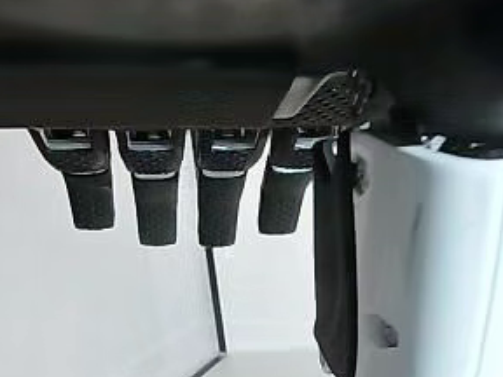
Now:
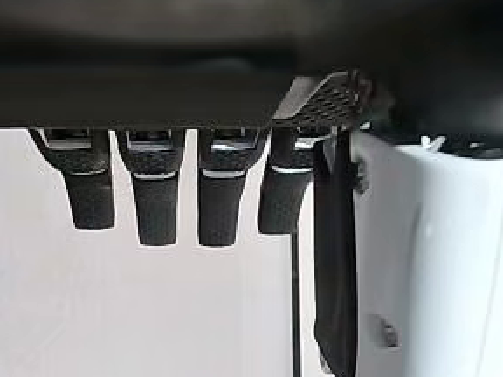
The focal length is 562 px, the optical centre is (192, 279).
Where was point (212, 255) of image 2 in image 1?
hidden
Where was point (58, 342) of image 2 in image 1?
out of view
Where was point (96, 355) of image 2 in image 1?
out of view
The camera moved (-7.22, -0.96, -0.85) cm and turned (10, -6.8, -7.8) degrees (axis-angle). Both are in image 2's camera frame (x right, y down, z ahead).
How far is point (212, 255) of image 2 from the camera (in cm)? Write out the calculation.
Match in image 1: hidden, so can't triangulate
Depth by eye ≈ 124.7 cm
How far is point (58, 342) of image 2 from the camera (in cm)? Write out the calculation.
Match in image 1: out of view, so can't triangulate
Depth by eye ≈ 84.7 cm
